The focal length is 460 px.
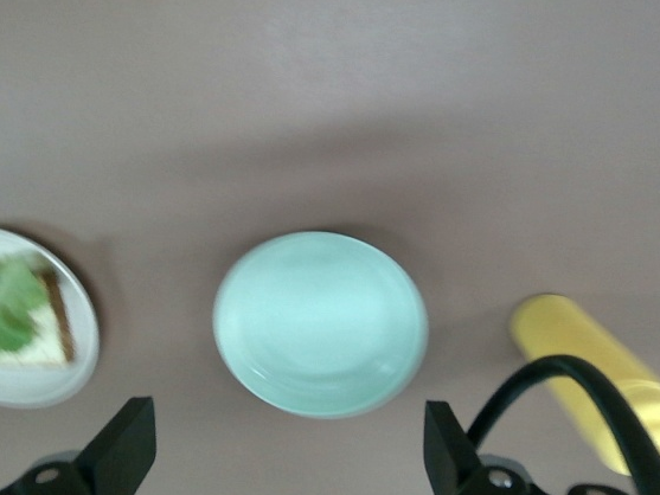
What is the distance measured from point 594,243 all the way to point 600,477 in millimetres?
286

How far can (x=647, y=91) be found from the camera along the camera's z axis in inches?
15.05

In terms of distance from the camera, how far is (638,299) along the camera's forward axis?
44.5 centimetres

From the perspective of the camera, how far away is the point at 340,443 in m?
0.52

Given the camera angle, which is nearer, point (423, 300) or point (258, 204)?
point (258, 204)

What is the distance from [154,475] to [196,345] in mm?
193

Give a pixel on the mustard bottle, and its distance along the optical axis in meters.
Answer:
(577, 339), 0.374 meters

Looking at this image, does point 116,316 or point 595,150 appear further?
point 116,316

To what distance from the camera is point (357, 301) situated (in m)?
0.45

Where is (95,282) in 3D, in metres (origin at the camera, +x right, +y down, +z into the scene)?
(-0.238, 0.036, 0.461)

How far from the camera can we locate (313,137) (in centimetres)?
40.5

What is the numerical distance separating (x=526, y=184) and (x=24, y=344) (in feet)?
1.71

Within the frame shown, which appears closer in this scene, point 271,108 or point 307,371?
point 271,108

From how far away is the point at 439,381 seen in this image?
485 mm

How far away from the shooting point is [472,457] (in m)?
0.12

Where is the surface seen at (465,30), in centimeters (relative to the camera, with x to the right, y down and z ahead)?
(11.0, -17.8, 37.2)

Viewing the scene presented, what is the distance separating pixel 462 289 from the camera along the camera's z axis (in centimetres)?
44.9

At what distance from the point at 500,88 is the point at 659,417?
26.8 cm
